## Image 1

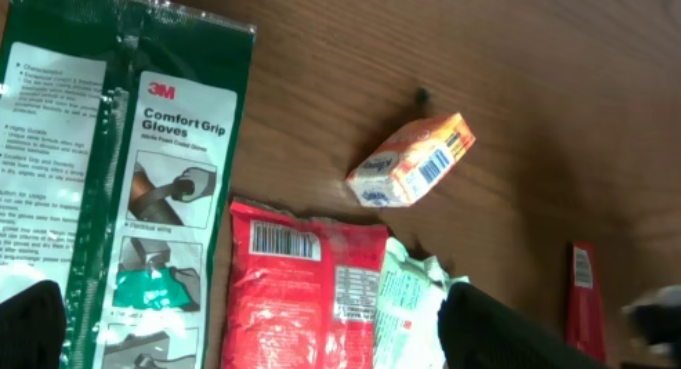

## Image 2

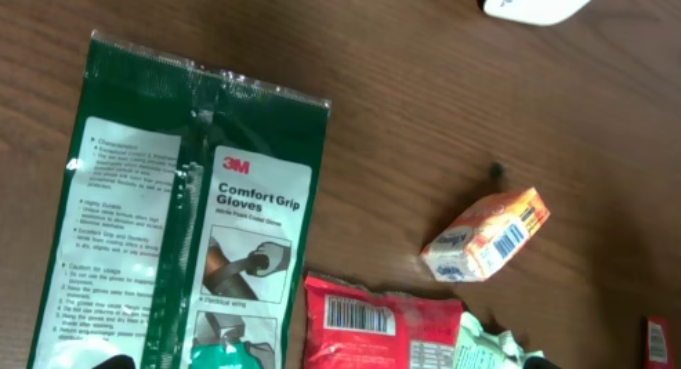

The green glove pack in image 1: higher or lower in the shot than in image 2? higher
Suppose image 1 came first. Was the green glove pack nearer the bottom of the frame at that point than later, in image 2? no
